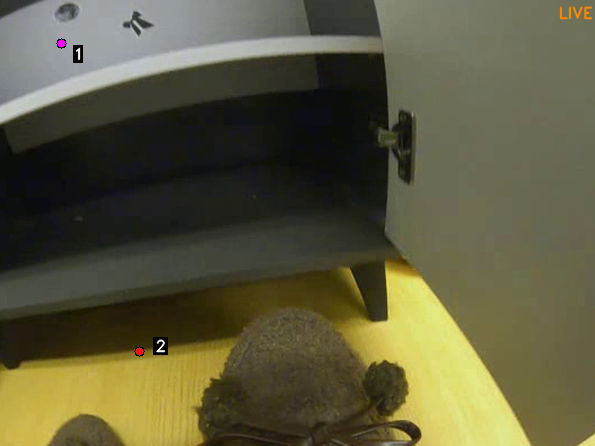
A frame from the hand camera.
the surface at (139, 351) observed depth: 0.37 metres
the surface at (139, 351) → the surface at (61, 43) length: 0.52 metres
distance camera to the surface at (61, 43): 0.40 metres
